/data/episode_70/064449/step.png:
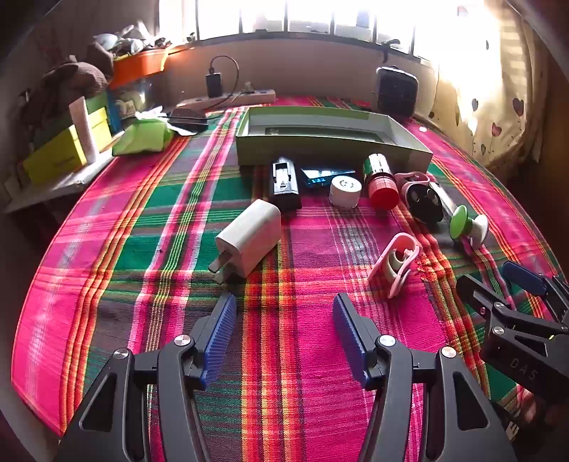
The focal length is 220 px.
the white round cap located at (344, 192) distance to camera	17.3 cm
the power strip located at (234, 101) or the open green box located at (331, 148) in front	the open green box
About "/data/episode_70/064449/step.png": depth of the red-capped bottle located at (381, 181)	17.2 cm
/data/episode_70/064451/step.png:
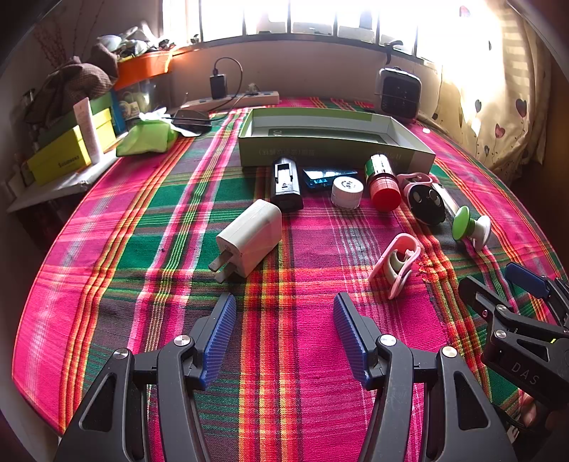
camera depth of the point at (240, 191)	20.3 cm
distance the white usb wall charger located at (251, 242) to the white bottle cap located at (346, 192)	9.5 cm
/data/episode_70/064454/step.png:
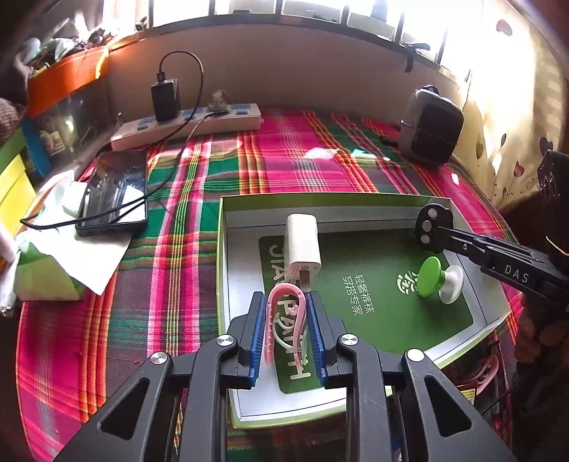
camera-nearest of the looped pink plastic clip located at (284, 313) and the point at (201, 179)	the looped pink plastic clip located at (284, 313)
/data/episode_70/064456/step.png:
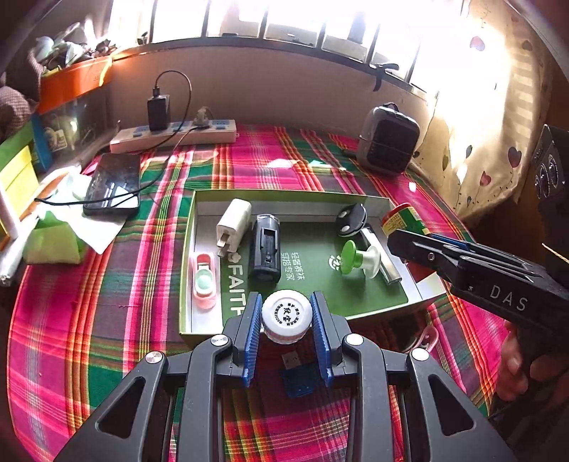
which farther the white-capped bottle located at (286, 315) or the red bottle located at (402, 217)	the red bottle
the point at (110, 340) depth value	12.4 cm
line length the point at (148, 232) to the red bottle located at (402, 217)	24.0 cm
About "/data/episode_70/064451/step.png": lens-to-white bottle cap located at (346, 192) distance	17.3 cm
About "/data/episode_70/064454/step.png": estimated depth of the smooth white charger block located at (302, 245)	13.4 cm
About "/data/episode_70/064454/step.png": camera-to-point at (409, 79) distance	36.1 cm
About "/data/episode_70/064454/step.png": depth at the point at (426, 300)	15.4 cm
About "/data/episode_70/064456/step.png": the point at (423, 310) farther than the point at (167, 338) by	5.7 cm
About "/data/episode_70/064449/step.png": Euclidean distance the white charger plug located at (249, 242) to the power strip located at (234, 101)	48.8 cm
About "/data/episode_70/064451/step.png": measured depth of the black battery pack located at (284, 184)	17.5 cm
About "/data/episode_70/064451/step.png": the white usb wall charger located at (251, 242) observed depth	12.3 cm
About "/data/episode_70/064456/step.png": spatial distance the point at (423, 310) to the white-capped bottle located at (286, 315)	18.0 cm
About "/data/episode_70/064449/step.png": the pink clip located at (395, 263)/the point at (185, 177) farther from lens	the point at (185, 177)
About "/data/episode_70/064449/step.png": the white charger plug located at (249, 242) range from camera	12.1 cm
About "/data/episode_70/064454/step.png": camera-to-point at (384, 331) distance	13.6 cm
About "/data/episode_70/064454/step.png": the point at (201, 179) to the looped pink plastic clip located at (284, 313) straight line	16.5 cm
